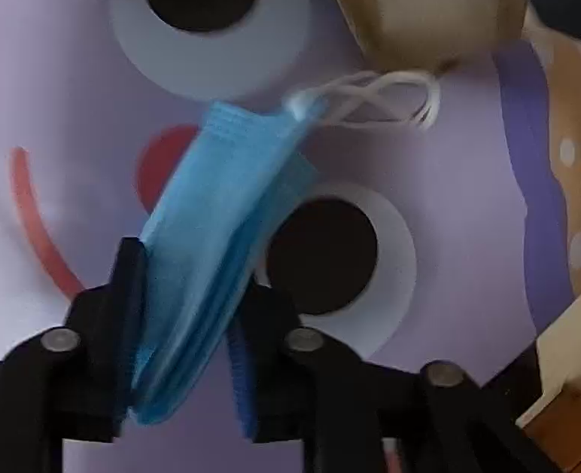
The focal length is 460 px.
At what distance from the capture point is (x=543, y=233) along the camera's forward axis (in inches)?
7.17

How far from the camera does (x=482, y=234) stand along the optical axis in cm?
17.1

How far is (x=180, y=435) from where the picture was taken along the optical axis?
14.4 centimetres

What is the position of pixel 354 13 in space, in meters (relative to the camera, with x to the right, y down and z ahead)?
(0.021, -0.063, 0.125)

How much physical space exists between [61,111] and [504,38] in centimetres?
13.6

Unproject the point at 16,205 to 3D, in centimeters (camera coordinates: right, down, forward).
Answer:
(-8.1, -0.6, 12.1)

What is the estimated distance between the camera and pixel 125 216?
0.131 metres

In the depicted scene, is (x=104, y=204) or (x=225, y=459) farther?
(x=225, y=459)

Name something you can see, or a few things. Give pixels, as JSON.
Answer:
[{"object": "blue face mask", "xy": [227, 196]}]

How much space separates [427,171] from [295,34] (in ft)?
0.217

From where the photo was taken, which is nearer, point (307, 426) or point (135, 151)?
point (307, 426)

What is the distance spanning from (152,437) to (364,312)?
0.082 m

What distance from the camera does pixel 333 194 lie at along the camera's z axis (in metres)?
0.150

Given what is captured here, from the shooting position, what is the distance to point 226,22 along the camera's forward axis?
0.440 feet

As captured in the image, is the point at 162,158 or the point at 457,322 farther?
the point at 457,322

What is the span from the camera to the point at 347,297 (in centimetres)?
15.5

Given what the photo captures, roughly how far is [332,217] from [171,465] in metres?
0.100

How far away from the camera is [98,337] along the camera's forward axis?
8.2 cm
